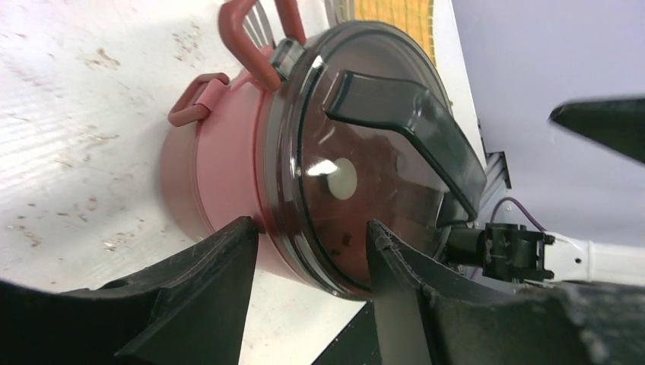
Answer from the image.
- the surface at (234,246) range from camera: 11.2 centimeters
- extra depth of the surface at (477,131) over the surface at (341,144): 51.7 centimeters
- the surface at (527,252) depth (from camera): 43.5 centimeters
